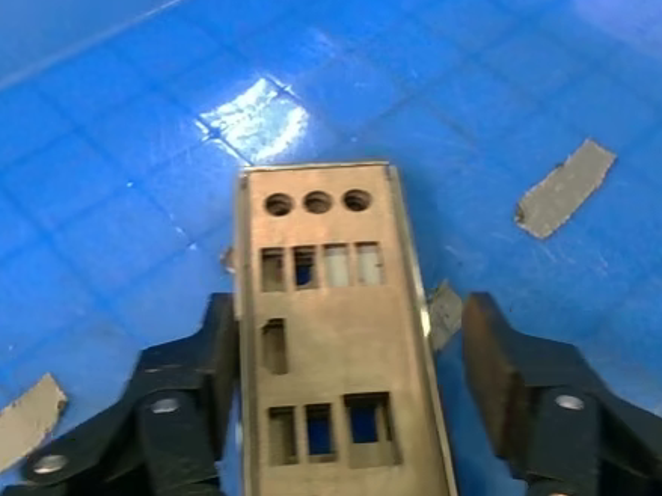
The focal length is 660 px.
What depth would a depth sensor at the camera report for the spot at (413, 434)? 15.4 centimetres
What depth would a depth sensor at the camera report for the spot at (98, 329)? 18.6 centimetres
What depth would a depth sensor at the camera report for the spot at (291, 70)? 25.5 centimetres
What depth would a depth sensor at the camera report for the spot at (637, 187)? 22.4 centimetres
What depth would a depth sensor at the camera report for the spot at (116, 187)? 21.8 centimetres
